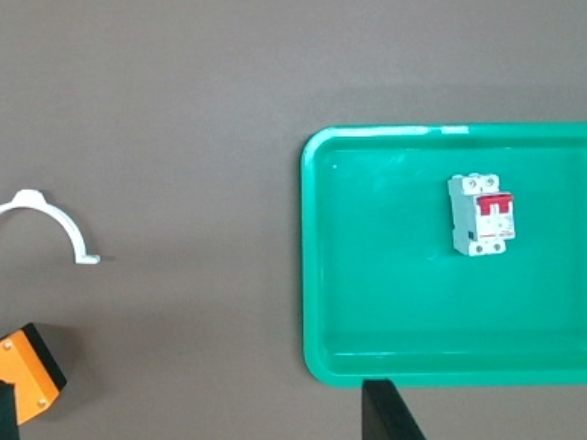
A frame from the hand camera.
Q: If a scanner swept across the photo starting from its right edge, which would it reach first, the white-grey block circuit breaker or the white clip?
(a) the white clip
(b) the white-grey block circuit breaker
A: b
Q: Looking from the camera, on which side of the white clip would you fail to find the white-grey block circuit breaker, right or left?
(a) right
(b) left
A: b
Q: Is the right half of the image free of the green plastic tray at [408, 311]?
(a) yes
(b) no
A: b
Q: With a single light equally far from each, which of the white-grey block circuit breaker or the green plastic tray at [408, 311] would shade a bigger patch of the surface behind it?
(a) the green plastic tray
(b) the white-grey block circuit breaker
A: a
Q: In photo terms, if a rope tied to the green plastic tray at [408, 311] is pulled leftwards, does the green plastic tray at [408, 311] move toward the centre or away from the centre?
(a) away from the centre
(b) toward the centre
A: b
